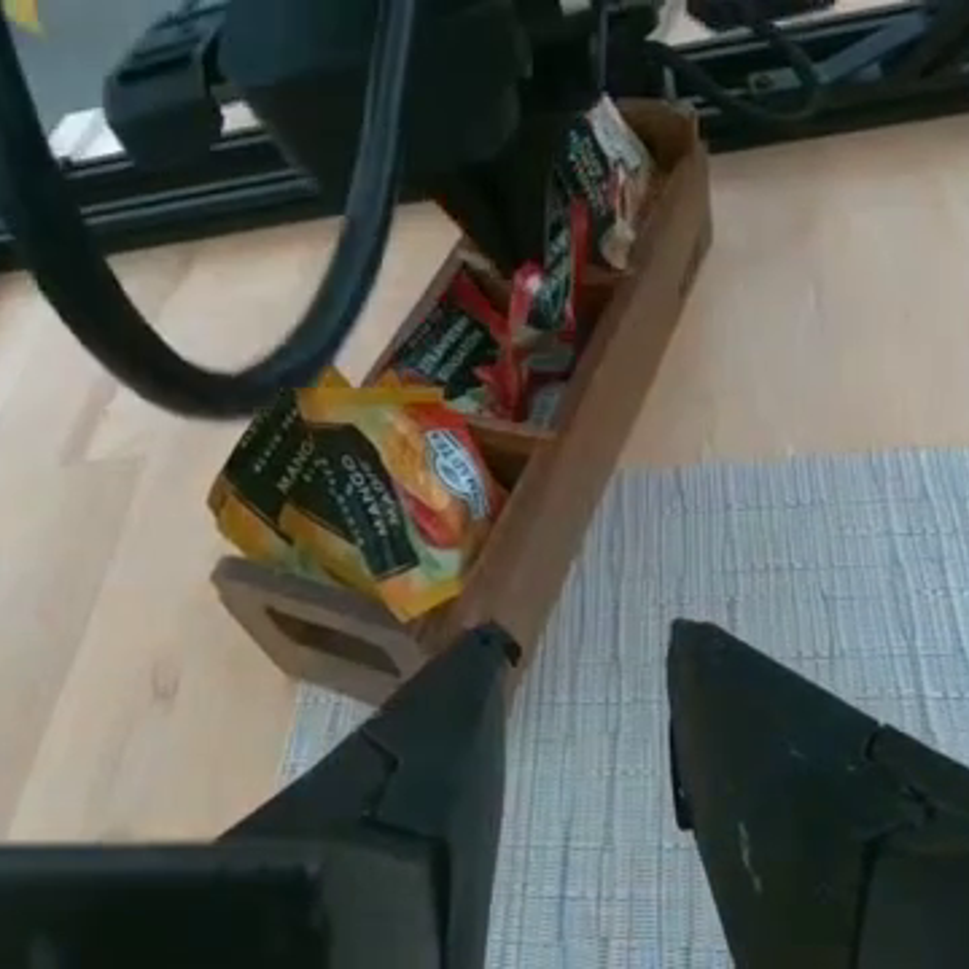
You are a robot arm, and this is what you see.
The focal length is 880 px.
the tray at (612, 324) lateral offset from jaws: 0.027 metres to the right
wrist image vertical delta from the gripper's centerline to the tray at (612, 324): 0.010 metres up
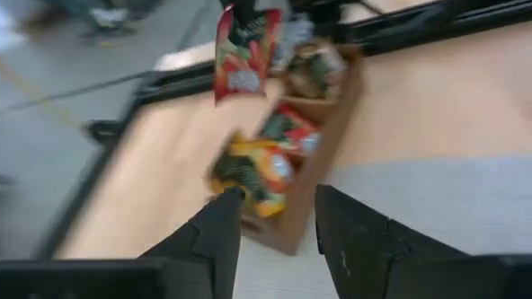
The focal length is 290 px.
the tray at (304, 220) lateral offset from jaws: 0.043 metres to the right
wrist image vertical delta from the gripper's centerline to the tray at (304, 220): 0.110 metres down
